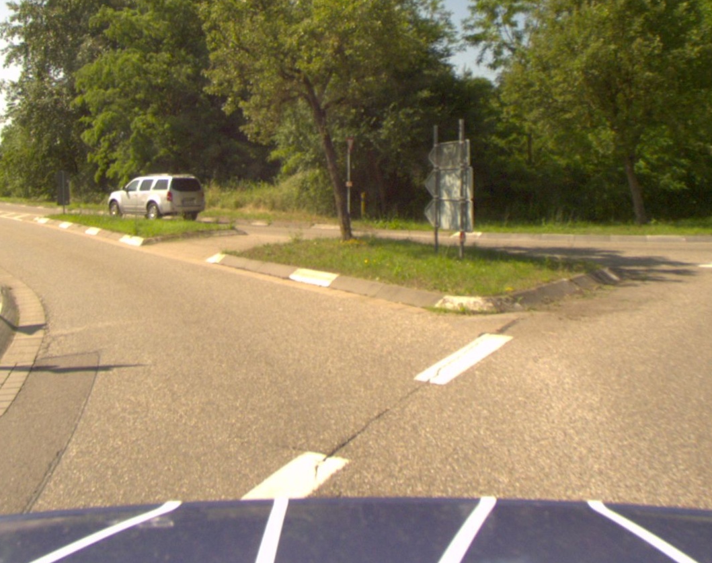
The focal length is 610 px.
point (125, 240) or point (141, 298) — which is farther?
point (125, 240)

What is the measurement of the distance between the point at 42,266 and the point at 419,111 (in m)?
13.6

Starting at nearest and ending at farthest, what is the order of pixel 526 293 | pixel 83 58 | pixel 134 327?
1. pixel 134 327
2. pixel 526 293
3. pixel 83 58

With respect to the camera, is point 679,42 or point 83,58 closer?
point 679,42

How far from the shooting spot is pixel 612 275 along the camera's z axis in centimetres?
1087

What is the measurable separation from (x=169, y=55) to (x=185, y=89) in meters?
4.01

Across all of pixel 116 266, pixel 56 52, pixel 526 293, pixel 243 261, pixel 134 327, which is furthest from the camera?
pixel 56 52

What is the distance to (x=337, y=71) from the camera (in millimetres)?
10621

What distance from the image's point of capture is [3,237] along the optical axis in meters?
17.5

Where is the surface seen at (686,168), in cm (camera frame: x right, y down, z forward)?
(1072, -386, 2147)

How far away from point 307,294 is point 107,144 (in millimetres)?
30070

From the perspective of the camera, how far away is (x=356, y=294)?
335 inches

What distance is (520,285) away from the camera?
28.5ft

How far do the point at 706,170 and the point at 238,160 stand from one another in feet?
69.0

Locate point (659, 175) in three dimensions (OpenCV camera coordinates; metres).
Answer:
(9.96, -3.65, 21.66)

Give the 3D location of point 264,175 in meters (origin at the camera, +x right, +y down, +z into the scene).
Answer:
(-5.31, -5.94, 33.50)

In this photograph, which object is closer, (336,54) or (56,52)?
(336,54)

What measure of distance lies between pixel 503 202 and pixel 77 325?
18262 mm

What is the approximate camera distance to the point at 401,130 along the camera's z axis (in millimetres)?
20201

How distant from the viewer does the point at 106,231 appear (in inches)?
673

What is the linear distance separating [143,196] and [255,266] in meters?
13.4

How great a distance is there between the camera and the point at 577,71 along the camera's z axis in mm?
15078

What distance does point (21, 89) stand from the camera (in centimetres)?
3591
